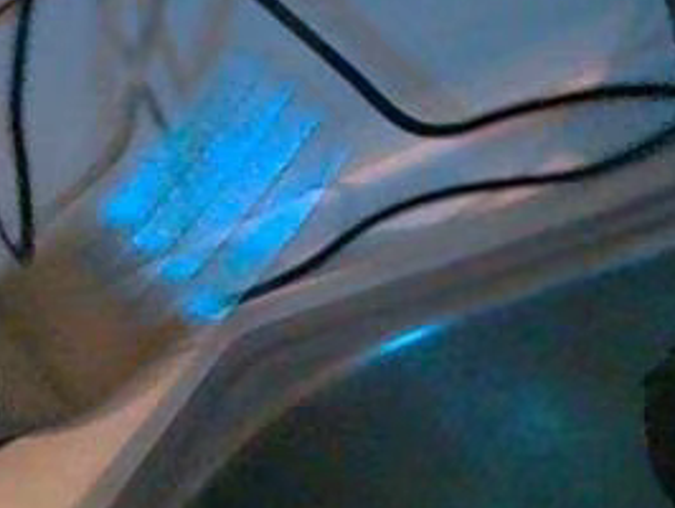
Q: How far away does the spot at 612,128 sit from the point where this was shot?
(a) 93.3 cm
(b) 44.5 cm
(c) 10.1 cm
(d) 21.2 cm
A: b
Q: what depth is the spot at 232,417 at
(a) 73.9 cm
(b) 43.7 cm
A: b
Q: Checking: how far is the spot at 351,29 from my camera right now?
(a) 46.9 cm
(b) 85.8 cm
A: a
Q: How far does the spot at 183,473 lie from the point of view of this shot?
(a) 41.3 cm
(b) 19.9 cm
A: a
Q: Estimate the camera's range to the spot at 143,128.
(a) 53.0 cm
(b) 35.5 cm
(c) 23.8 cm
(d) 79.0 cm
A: a
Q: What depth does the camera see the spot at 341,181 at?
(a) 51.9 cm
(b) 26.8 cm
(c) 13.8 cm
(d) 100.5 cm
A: a
